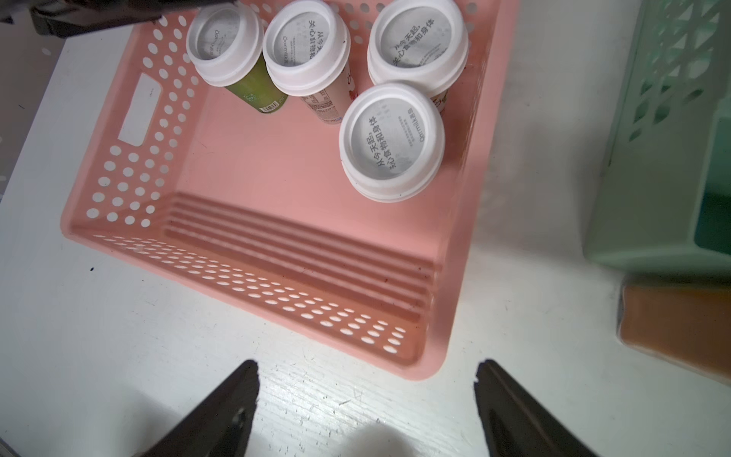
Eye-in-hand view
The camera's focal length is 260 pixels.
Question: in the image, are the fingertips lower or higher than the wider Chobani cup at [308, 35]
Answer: Lower

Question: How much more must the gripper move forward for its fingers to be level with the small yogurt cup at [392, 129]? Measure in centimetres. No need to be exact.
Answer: 11 cm

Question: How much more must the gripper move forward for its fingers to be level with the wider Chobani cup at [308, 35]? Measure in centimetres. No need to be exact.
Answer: 18 cm

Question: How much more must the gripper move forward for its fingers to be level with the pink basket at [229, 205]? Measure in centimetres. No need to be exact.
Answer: 20 cm

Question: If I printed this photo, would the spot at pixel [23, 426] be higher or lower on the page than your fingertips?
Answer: Lower

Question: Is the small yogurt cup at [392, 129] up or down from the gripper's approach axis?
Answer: Up

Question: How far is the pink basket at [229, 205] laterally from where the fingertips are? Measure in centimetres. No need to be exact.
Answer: 15 cm to the left

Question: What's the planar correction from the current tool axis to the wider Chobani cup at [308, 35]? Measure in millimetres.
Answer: 48 mm to the left / 123 mm up

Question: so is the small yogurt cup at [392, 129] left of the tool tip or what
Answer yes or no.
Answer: No

